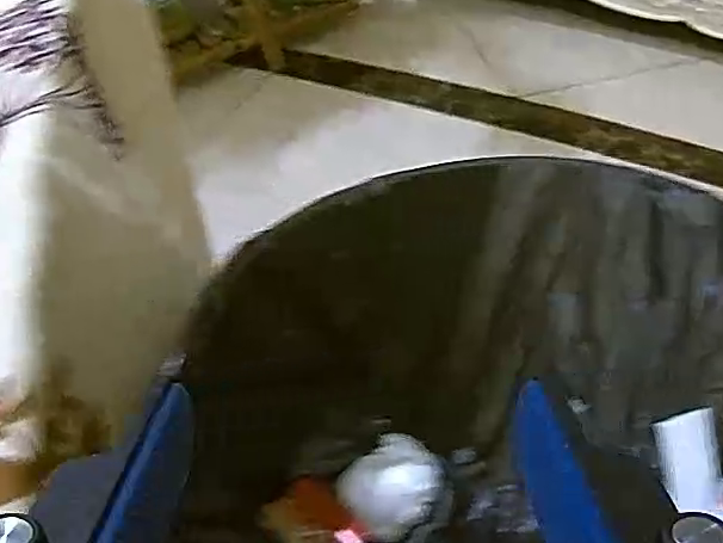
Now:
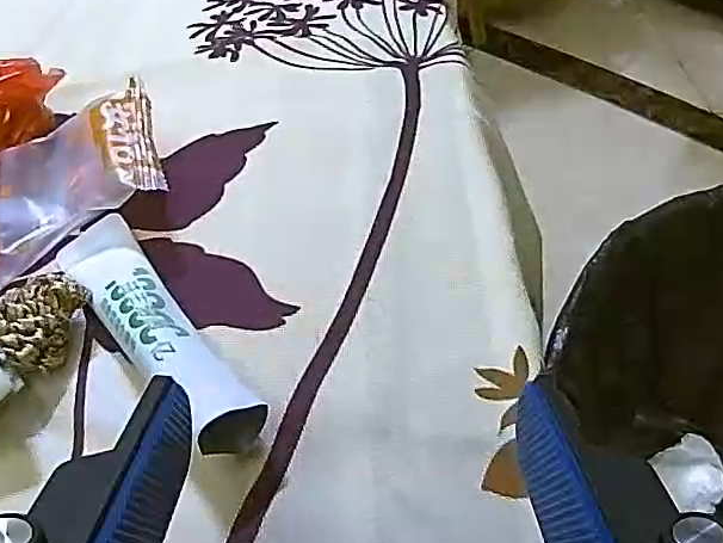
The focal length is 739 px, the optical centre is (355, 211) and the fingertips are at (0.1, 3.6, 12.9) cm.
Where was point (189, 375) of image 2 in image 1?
out of view
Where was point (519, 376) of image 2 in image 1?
[2, 402]
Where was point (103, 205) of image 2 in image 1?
out of view
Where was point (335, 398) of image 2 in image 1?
out of view
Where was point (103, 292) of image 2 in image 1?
out of view
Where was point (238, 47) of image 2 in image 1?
out of view
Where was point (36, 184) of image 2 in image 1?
out of view
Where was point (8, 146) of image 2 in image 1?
out of view
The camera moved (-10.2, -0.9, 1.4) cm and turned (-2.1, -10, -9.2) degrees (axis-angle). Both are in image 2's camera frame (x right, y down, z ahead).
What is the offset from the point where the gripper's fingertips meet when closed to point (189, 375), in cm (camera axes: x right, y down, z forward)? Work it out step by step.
In image 1: out of view, so can't triangulate
Depth ≈ 15.5 cm
Right of the camera ≈ -3.6 cm
Down from the camera ≈ 3.6 cm
From the fingertips = (right, down, depth) - fingertips = (-3.6, 3.6, 15.5) - (0.1, 3.6, 12.9) = (-3.7, 0.0, 2.6) cm
Between the fingers? no
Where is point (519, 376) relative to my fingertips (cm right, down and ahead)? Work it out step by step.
In image 1: (2, 402)
Lens distortion: too large to triangulate
Depth ≈ 16.2 cm
Right of the camera ≈ 3.7 cm
Down from the camera ≈ 3.8 cm
From the fingertips = (right, down, depth) - fingertips = (3.7, 3.8, 16.2) - (0.1, 3.6, 12.9) = (3.6, 0.2, 3.3) cm
Between the fingers? no
